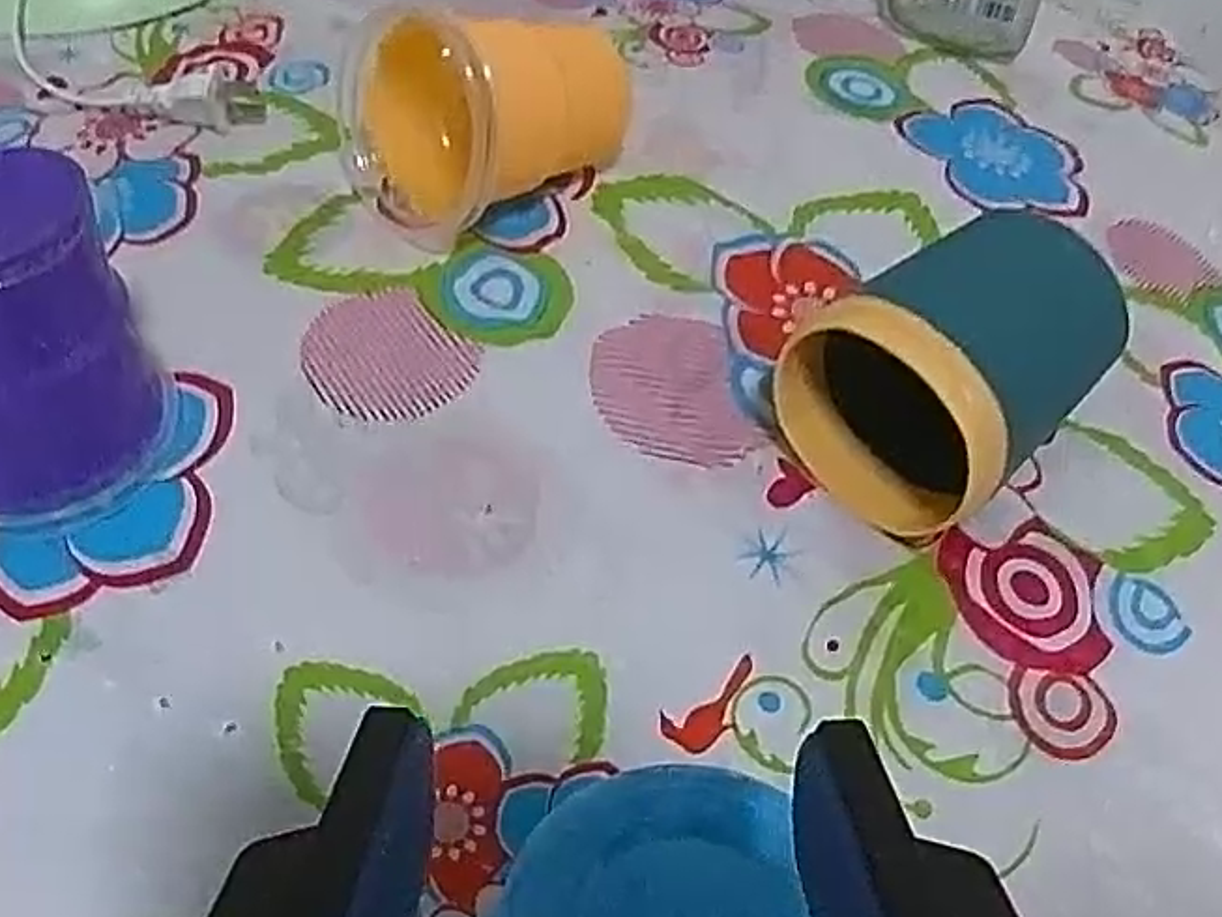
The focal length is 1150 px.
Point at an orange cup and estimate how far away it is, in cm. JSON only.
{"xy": [493, 120], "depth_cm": 33.7}
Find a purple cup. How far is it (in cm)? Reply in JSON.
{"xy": [34, 375], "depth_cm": 25.3}
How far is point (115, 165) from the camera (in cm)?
39.4
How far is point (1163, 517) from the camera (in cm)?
32.4
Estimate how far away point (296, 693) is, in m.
0.256
